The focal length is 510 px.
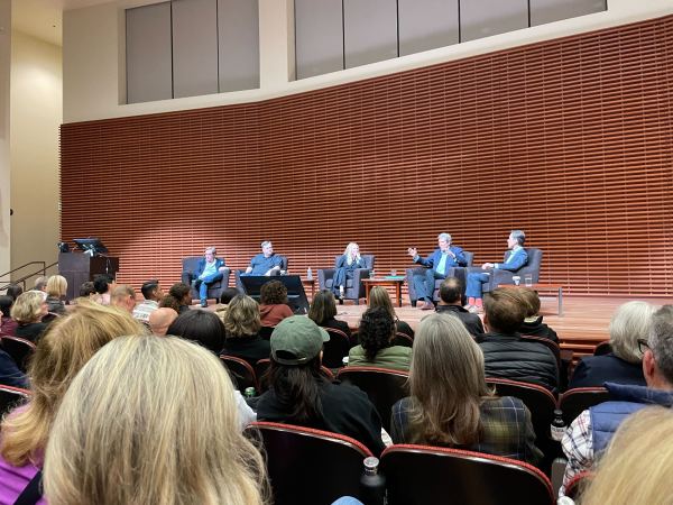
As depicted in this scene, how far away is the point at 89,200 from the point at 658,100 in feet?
37.8

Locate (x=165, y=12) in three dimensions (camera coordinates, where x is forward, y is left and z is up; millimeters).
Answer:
(11570, 3899, 5459)

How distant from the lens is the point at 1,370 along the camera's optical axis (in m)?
2.38

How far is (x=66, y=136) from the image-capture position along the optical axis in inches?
474

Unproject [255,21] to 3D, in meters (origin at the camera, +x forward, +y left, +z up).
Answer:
(10.83, 1.73, 4.92)

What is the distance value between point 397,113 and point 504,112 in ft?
6.34

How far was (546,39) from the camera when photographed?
26.8 feet

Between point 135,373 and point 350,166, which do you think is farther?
point 350,166

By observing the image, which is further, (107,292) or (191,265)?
(191,265)

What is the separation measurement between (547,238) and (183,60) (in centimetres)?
864

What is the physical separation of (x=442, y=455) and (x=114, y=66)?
500 inches

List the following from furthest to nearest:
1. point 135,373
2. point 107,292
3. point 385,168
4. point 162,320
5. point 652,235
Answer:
point 385,168 → point 652,235 → point 107,292 → point 162,320 → point 135,373

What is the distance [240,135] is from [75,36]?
16.3 feet

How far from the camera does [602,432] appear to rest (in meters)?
1.30

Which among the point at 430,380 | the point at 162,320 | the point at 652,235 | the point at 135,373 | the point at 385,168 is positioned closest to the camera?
the point at 135,373

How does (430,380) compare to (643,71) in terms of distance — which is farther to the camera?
(643,71)

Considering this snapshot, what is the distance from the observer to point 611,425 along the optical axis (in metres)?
1.30

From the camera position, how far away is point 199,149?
36.8 ft

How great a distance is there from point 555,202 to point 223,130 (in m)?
6.87

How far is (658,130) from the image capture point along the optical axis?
24.8ft

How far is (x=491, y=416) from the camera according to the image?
1633mm

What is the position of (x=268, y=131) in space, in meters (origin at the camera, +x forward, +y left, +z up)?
(10.69, 1.43, 2.54)

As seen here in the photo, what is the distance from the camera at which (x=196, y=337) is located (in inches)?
99.7
